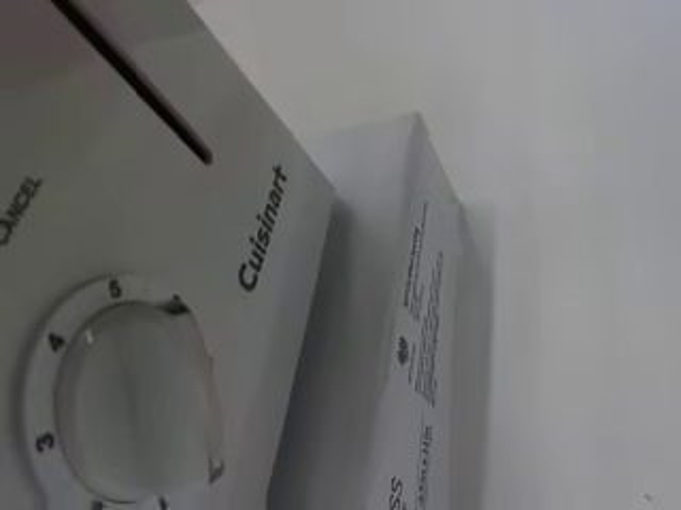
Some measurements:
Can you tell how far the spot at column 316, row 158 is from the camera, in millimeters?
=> 248 millimeters
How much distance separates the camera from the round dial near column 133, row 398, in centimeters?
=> 11.7 centimeters
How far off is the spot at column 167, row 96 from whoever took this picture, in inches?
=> 6.0 inches
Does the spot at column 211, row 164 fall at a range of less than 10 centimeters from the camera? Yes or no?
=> No
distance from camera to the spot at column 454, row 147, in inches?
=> 12.3 inches
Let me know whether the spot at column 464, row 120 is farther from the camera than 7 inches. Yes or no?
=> Yes
